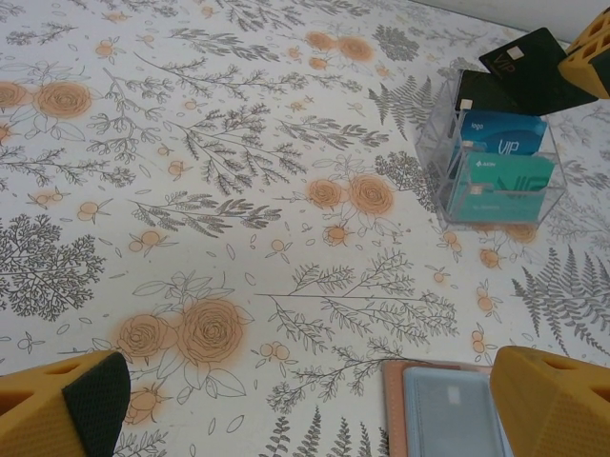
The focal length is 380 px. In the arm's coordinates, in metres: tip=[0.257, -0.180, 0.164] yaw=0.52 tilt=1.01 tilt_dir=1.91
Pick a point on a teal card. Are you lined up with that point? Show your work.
Teal card: at (481, 199)
Going straight down, the gripper lands at: (242, 417)
Error right in the image ≈ 0.187 m
Error up in the image ≈ 0.166 m
Image right, in the arm's axes = (cos(yaw), sin(yaw)) = (cos(0.52), sin(0.52)) = (0.868, 0.497)
Image up, in the arm's axes = (-sin(yaw), cos(yaw)) = (-0.497, 0.868)
Move = error right * image right + error up * image up = 0.187 * (0.868, 0.497) + 0.166 * (-0.497, 0.868) = (0.080, 0.237) m
New position = tip + move = (0.257, -0.180) + (0.080, 0.237) = (0.337, 0.057) m
Length of the move = sqrt(0.080^2 + 0.237^2) = 0.250 m
Lined up (within 0.02 m)? 0.250 >= 0.02, so no
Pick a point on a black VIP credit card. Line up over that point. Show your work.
Black VIP credit card: at (524, 66)
Going straight down, the gripper lands at: (242, 417)
Error right in the image ≈ 0.190 m
Error up in the image ≈ 0.239 m
Image right, in the arm's axes = (cos(yaw), sin(yaw)) = (cos(0.52), sin(0.52)) = (0.868, 0.497)
Image up, in the arm's axes = (-sin(yaw), cos(yaw)) = (-0.497, 0.868)
Move = error right * image right + error up * image up = 0.190 * (0.868, 0.497) + 0.239 * (-0.497, 0.868) = (0.046, 0.302) m
New position = tip + move = (0.257, -0.180) + (0.046, 0.302) = (0.303, 0.122) m
Length of the move = sqrt(0.046^2 + 0.302^2) = 0.305 m
Lined up before the move (within 0.02 m)? 0.305 >= 0.02, so no
